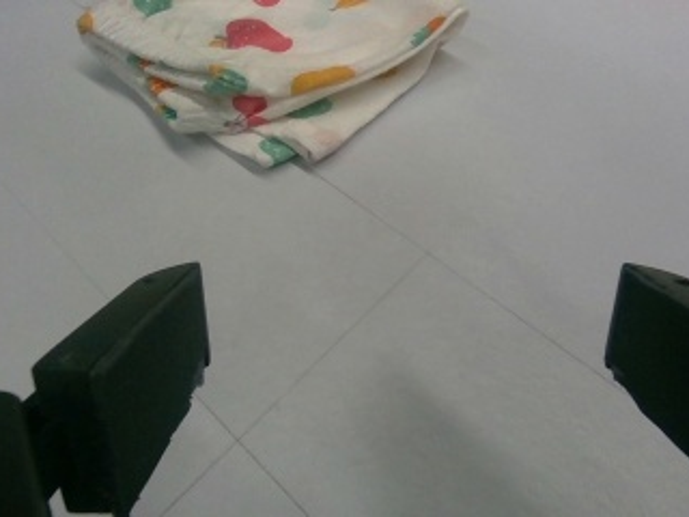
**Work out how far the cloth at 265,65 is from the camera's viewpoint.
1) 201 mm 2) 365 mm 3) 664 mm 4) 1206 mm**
1)

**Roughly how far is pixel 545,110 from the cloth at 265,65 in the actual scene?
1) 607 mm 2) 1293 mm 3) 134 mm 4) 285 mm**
3)

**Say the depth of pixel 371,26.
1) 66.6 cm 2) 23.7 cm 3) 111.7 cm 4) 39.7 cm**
2)

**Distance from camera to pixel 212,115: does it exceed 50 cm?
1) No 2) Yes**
1)

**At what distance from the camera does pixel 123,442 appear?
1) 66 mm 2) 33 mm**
1)

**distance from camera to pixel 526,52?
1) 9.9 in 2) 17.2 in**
1)

